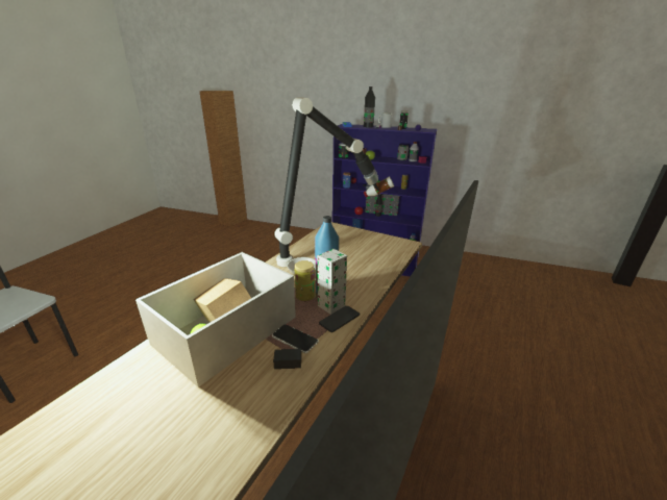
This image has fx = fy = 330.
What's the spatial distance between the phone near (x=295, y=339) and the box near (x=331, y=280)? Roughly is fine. around 22 cm
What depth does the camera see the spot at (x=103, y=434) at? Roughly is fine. around 78 cm
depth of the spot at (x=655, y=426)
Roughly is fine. around 184 cm
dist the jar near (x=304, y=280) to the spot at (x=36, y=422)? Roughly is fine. around 79 cm
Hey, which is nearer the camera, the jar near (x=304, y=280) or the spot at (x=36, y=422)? the spot at (x=36, y=422)
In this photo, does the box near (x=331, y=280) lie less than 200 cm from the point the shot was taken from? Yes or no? yes
